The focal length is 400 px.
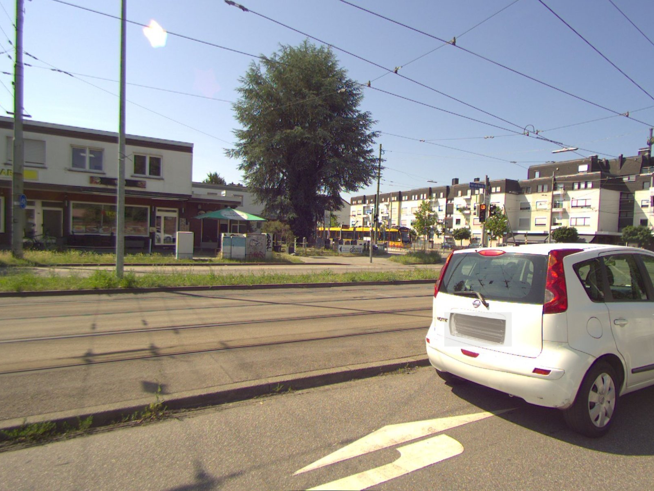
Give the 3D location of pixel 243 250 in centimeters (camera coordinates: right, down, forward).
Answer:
(-468, 26, 2276)

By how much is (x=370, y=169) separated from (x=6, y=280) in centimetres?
3610

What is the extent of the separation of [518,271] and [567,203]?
72036mm

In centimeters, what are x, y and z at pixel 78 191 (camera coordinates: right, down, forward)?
(-1556, -324, 2549)

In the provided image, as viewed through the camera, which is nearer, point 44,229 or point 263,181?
point 44,229

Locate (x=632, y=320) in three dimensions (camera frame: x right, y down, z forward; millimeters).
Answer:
(2746, 646, 3571)

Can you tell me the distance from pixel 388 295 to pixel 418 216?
229ft

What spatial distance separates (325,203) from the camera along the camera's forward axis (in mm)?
39757

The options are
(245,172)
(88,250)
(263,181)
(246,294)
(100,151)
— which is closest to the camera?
(246,294)

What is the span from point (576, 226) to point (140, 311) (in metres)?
70.9

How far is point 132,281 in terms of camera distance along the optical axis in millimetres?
9764

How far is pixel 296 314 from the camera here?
762cm

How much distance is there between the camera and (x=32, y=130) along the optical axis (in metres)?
22.6

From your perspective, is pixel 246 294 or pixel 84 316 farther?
pixel 246 294

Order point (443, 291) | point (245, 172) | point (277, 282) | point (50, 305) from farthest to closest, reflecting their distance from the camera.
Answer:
1. point (245, 172)
2. point (277, 282)
3. point (50, 305)
4. point (443, 291)

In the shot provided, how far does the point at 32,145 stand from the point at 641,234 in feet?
231

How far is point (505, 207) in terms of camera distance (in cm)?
7201

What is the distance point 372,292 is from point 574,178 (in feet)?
218

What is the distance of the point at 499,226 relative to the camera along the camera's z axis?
6172 cm

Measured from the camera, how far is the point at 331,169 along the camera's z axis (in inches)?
1380

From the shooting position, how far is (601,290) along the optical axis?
3992mm

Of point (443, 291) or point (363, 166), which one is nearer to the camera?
point (443, 291)

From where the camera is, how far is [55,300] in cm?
819
